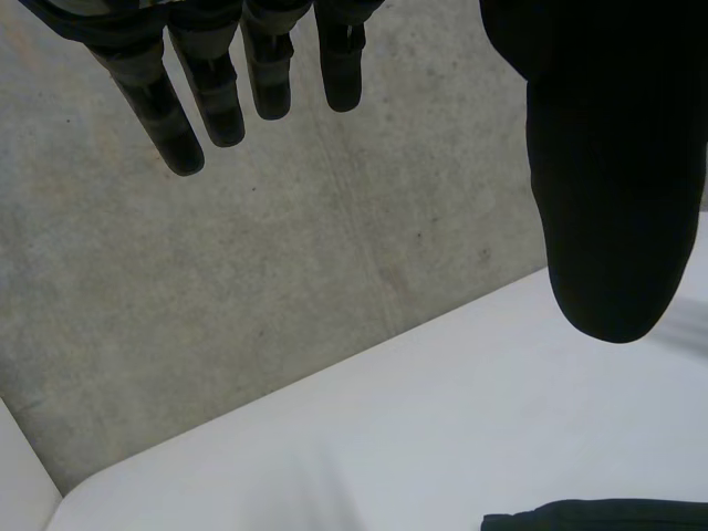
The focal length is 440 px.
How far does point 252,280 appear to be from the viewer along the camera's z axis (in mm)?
684

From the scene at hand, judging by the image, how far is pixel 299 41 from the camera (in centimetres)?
65.2

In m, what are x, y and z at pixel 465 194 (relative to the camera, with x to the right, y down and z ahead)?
(0.195, -0.133, 0.769)

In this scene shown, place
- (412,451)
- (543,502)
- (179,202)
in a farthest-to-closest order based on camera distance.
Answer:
(179,202), (412,451), (543,502)

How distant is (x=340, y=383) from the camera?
2.216 ft

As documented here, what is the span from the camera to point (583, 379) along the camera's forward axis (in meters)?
0.477

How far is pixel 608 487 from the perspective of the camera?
0.351 meters

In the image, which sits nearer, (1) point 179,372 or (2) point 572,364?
(2) point 572,364

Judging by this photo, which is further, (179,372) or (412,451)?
(179,372)

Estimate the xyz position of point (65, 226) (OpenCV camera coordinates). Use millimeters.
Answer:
(-402, -60, 598)

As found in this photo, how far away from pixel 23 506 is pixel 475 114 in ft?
2.877

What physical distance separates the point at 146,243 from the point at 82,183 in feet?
0.379

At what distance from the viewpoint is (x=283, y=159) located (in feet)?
2.199

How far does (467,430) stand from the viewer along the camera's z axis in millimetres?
473

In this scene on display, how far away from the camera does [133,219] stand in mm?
621

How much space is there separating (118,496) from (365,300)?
454mm

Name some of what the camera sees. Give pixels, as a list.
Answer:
- shorts (596, 513)

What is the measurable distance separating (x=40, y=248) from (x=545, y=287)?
0.785 meters
